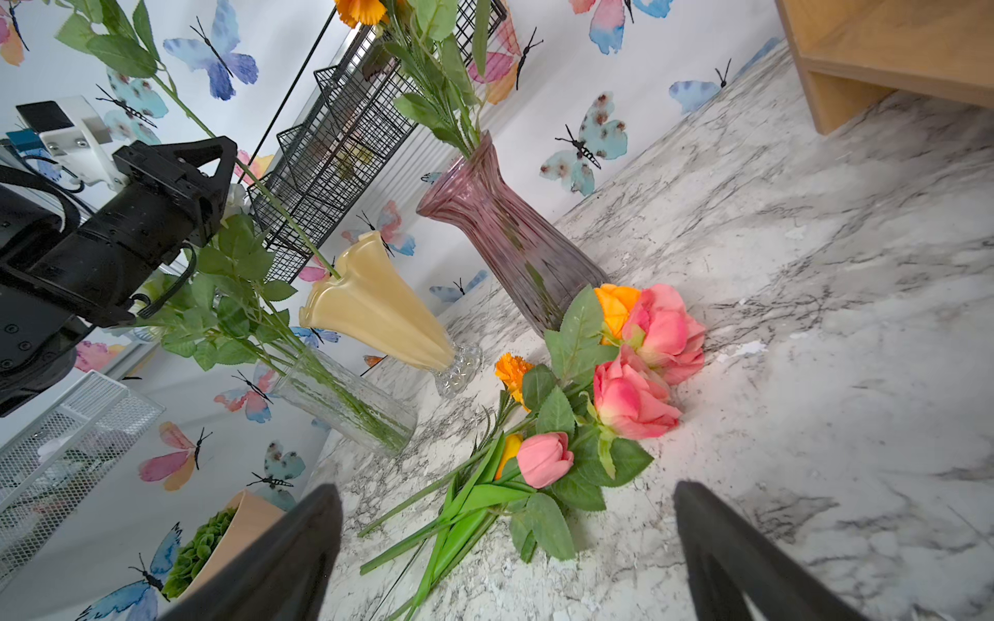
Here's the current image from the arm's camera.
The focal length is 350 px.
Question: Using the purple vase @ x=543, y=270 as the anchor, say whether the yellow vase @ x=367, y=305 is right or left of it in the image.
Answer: left

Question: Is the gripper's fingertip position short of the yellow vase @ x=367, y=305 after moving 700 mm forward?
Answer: No

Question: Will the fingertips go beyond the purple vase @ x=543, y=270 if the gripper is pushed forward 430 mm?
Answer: Yes

